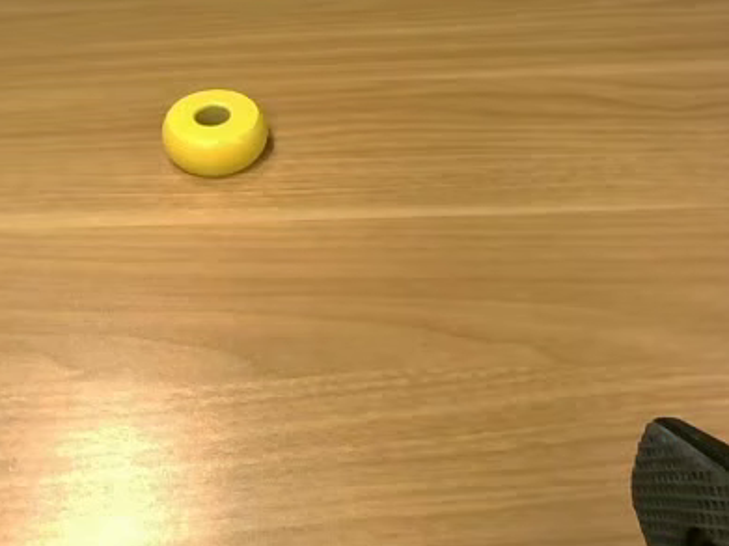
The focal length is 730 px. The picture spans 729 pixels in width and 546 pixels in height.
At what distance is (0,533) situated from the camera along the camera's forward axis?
0.210 metres

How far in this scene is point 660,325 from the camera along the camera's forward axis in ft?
0.921

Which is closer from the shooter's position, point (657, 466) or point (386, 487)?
point (657, 466)

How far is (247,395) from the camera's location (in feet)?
0.815

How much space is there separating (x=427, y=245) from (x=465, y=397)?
73 mm

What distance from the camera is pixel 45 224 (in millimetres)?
299

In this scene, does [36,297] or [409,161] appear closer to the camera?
[36,297]

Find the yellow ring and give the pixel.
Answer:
[213, 131]

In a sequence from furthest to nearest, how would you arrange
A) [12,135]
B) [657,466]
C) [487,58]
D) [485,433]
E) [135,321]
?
[487,58] > [12,135] > [135,321] > [485,433] > [657,466]

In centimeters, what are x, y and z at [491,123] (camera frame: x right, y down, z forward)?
(6.2, -7.4, 36.3)

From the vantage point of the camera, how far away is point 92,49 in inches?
15.66

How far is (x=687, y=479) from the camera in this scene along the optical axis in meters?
0.077

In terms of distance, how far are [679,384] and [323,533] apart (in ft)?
0.433

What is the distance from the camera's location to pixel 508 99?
37.7cm

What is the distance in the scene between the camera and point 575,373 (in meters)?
0.263

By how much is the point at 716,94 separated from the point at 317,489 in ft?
0.980

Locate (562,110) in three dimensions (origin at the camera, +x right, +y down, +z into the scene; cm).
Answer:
(9.8, -8.2, 37.3)

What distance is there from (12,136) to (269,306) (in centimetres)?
17.0
